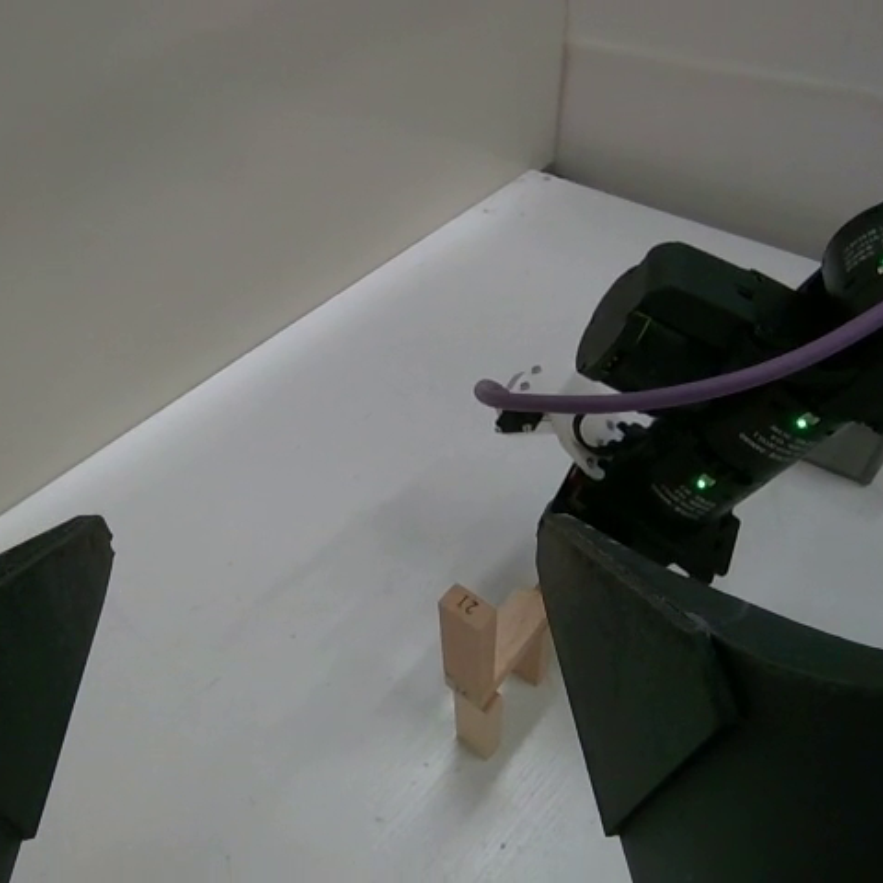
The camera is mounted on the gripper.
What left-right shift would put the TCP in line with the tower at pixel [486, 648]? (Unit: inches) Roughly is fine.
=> right by 3 inches
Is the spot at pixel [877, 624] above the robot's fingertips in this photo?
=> no
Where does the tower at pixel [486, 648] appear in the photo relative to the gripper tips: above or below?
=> below
